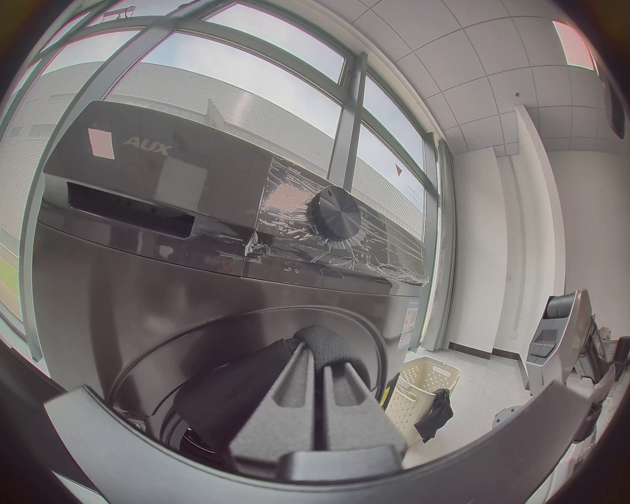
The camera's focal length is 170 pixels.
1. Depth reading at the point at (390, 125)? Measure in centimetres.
141.0 cm
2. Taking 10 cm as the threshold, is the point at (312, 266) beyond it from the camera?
yes
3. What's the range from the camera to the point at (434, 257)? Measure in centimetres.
182.1 cm
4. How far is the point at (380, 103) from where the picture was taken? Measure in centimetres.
132.0 cm
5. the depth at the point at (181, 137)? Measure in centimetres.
9.9 cm
